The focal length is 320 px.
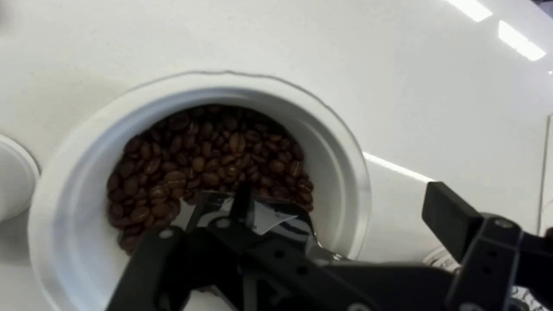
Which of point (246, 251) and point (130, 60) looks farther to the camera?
point (130, 60)

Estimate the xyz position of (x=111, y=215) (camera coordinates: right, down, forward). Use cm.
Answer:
(-8.9, 3.1, 17.1)

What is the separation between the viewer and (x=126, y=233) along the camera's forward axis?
0.177 m

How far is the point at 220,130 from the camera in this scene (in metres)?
0.181

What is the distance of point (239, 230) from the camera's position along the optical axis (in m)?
0.111

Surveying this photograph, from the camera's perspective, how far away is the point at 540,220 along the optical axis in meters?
0.305

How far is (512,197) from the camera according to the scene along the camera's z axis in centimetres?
28.6

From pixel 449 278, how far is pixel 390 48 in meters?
0.162

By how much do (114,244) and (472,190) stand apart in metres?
0.273

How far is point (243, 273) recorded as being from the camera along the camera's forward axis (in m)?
0.096

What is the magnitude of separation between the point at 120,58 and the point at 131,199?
0.245 ft

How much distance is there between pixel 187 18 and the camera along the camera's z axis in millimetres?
166

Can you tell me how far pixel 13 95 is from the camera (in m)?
0.154

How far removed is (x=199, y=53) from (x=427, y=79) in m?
0.156

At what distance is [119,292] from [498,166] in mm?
297

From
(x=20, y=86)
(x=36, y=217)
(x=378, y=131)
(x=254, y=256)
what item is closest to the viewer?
(x=254, y=256)

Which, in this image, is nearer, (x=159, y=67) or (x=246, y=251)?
(x=246, y=251)

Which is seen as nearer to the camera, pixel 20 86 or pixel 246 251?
pixel 246 251

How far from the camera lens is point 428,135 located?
238 millimetres

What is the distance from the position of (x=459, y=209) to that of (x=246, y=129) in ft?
0.371

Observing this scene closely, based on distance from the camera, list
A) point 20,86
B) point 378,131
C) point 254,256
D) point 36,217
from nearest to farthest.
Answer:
point 254,256 < point 36,217 < point 20,86 < point 378,131

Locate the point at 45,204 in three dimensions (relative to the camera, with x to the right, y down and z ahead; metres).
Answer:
(-0.096, 0.020, 0.131)

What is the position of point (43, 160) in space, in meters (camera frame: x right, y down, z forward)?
(-0.123, 0.002, 0.166)
